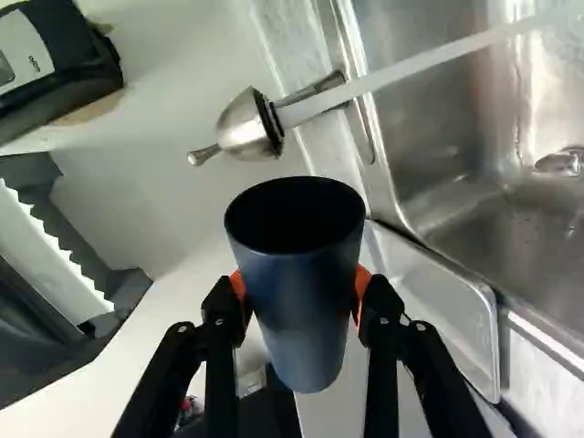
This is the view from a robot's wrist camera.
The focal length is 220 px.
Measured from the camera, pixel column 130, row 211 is 44.3cm away.
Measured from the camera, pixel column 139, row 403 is 8.5cm away.
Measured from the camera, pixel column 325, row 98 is 15.1cm away.
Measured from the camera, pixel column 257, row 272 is 9.9cm away.
